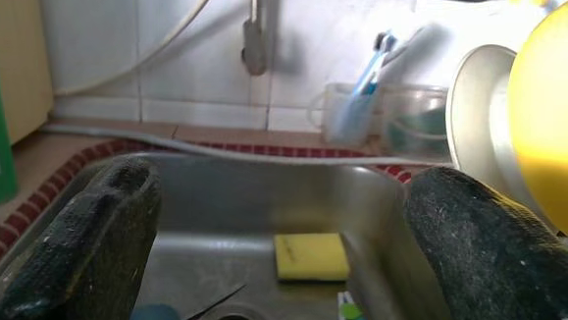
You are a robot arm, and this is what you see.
How wide is the yellow sponge at pixel (305, 255), so I know how far to open the claw in centimeters? Format: JSON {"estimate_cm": 6.5}
What's the physical length of the yellow sponge at pixel (305, 255) in centimeters? Format: JSON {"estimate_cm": 9.4}
